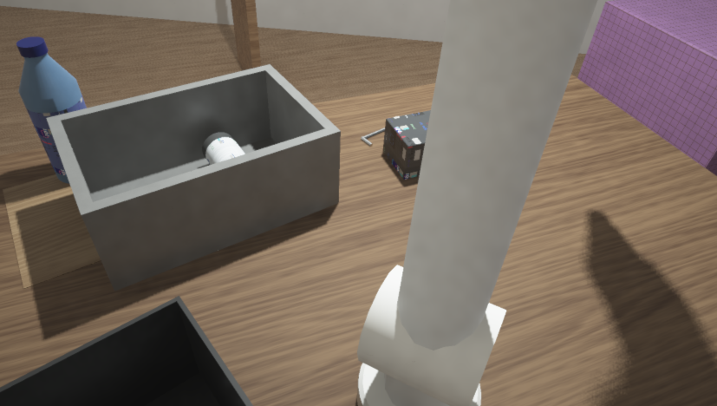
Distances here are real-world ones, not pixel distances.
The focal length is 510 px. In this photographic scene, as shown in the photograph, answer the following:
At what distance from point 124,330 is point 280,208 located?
0.900 feet

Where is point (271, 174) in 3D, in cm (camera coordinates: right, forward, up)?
(-10.4, 60.6, 3.4)

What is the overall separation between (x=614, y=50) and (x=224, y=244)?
1.266m

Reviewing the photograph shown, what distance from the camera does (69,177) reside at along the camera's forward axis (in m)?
0.539

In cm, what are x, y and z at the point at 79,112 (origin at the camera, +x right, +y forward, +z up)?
(-34.9, 63.1, 11.3)

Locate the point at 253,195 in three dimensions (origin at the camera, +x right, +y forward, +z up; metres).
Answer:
(-0.127, 0.610, 0.009)

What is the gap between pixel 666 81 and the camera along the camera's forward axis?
128.5 cm

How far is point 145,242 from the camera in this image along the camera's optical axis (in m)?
0.561

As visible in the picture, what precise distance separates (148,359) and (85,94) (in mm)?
2183

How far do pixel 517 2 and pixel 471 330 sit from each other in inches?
9.35

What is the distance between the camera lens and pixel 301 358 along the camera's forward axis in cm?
52.6

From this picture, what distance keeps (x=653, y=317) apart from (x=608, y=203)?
20.0 centimetres

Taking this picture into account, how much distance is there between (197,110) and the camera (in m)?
0.711

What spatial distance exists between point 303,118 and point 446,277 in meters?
0.406

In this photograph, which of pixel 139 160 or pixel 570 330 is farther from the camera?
pixel 139 160

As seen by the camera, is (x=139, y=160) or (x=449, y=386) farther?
(x=139, y=160)

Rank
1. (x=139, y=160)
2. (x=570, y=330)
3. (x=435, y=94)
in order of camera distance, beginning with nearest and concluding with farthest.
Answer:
(x=435, y=94) → (x=570, y=330) → (x=139, y=160)

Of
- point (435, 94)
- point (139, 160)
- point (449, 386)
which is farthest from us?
point (139, 160)

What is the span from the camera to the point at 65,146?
579 millimetres

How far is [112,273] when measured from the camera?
1.842ft

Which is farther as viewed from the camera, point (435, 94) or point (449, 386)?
point (449, 386)

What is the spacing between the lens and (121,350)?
0.419 meters

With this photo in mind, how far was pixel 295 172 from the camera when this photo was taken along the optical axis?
2.052ft
